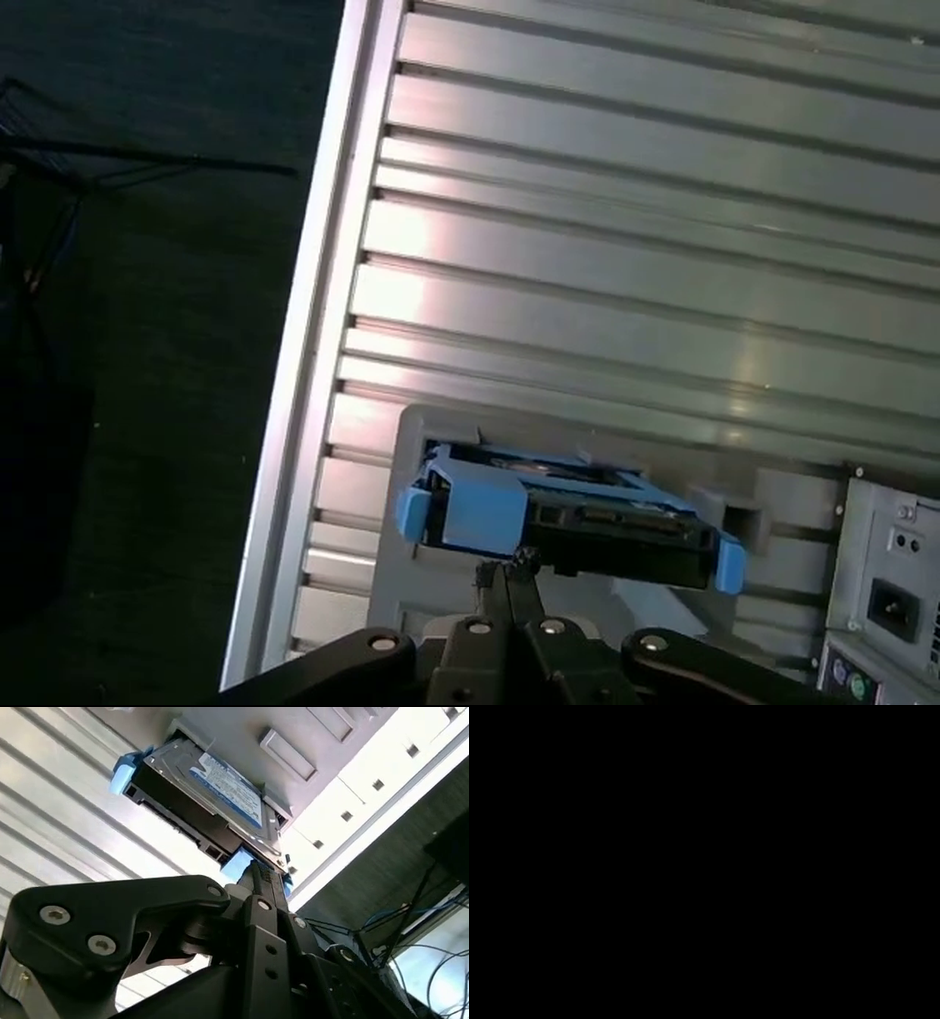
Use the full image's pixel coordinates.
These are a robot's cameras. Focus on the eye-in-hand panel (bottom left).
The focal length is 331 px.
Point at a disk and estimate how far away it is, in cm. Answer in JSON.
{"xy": [213, 785], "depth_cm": 21.0}
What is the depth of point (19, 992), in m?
0.08
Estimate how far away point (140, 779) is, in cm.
17.0
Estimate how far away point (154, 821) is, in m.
0.34
